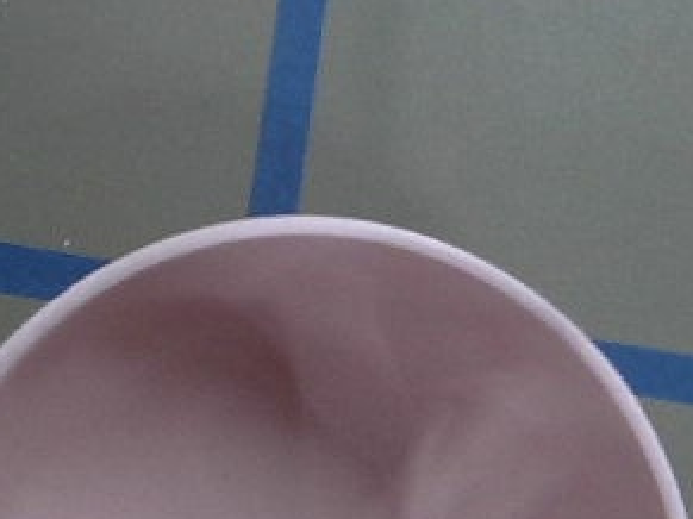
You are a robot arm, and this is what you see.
**From the viewpoint of this shot, is the spot at (453, 82) under 310 millimetres away? Answer yes or no.**
Yes

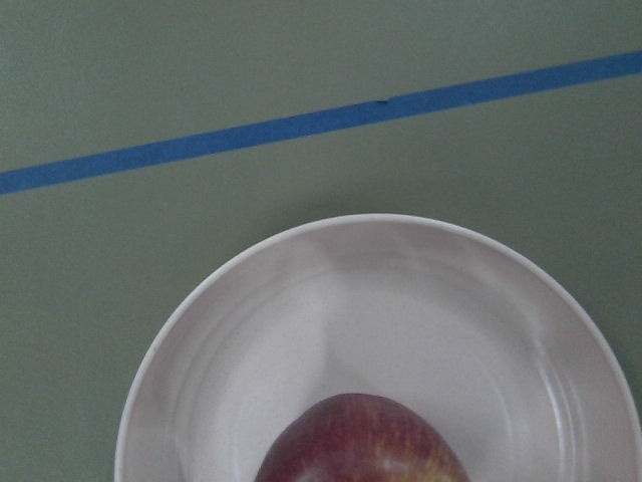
**From the viewpoint of this shot, is the spot at (297, 416) under 100 millimetres away? Answer yes or no.**
No

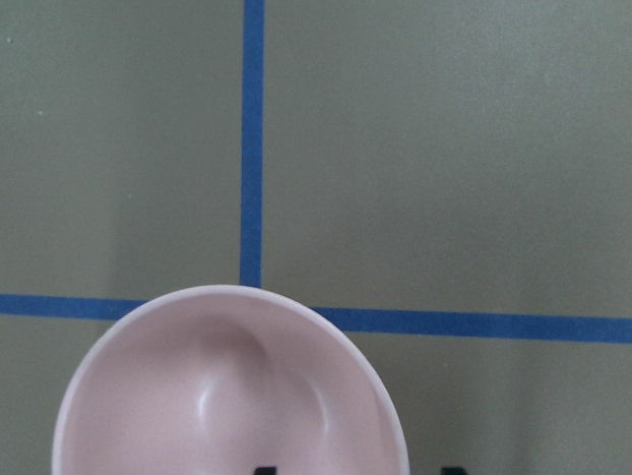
**From the viewpoint of this shot, is the spot at (116, 14) under 300 millimetres away? Answer yes or no.**
Yes

